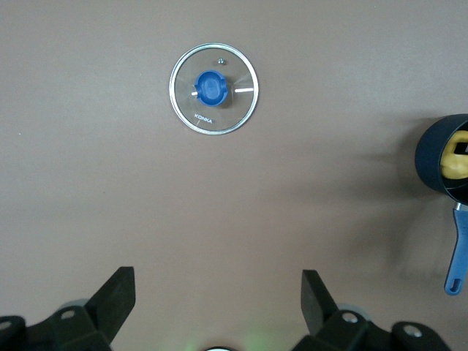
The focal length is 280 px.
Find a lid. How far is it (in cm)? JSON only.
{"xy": [215, 90], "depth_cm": 50.5}
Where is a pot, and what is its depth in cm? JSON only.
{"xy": [431, 149], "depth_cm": 51.5}
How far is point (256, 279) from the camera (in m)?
0.643
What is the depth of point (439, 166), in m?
0.496
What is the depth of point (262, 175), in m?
0.591
